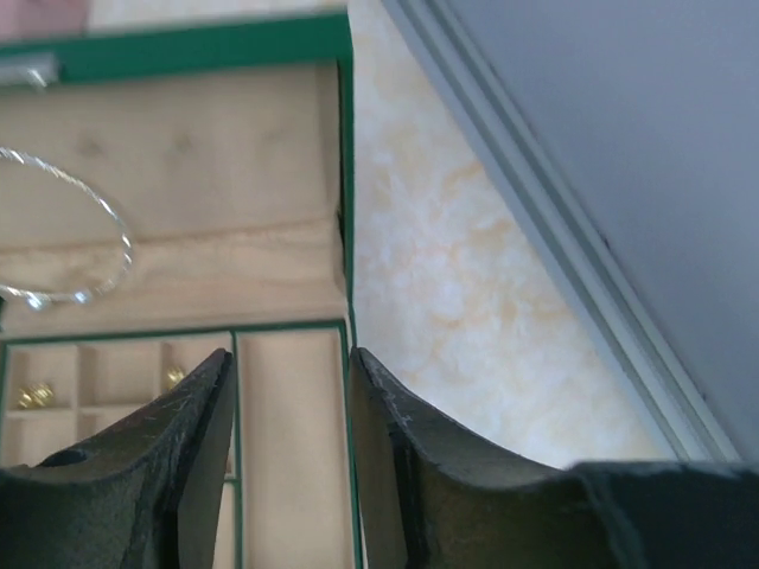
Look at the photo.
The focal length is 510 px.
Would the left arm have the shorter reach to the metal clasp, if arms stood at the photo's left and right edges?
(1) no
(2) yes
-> 2
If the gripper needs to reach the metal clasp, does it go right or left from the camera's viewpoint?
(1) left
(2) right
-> 1
